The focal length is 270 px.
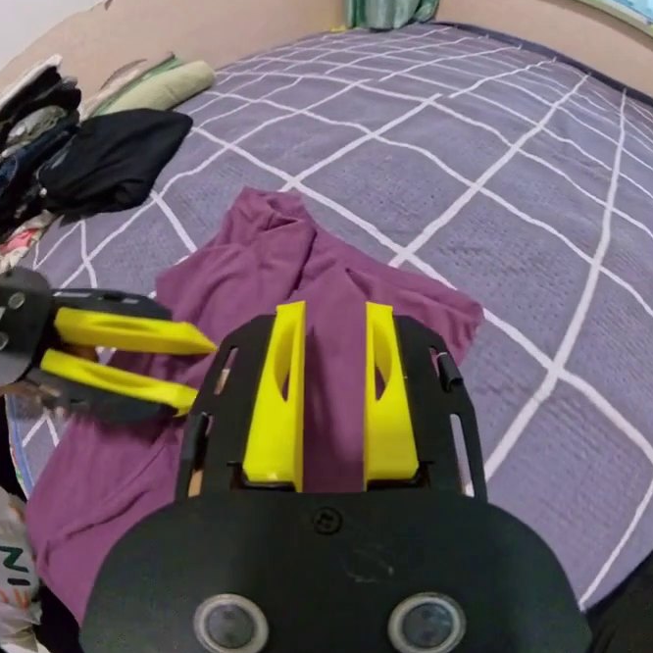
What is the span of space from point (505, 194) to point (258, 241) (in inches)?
12.39

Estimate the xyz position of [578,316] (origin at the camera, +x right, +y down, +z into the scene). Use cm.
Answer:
(25.7, -0.7, 20.6)

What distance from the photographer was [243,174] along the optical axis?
358 mm

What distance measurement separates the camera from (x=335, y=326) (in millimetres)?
234

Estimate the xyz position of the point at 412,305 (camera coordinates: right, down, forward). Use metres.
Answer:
(0.074, -0.018, 0.229)

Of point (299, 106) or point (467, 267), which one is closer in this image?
point (467, 267)

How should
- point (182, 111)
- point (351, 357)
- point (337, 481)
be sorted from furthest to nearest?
point (182, 111) > point (351, 357) > point (337, 481)

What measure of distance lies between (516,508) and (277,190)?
42.3cm

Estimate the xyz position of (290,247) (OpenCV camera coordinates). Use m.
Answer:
(-0.036, -0.077, 0.263)

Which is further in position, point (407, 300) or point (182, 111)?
point (182, 111)

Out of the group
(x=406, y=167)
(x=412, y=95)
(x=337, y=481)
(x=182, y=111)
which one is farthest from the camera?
(x=182, y=111)

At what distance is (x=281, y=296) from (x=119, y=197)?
0.402m

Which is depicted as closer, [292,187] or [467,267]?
[467,267]

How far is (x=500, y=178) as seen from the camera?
11.68 inches

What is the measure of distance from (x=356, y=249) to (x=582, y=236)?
298 millimetres

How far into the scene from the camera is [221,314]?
0.803 ft

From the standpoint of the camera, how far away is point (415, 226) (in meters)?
0.279

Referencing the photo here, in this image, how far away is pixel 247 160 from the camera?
1.222ft

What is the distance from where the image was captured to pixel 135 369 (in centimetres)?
24.4

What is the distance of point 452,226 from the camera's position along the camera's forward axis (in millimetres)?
274

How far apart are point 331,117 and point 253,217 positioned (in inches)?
11.43

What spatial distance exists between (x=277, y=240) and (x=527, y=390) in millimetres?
273

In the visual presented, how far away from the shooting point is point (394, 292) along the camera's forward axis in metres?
0.235
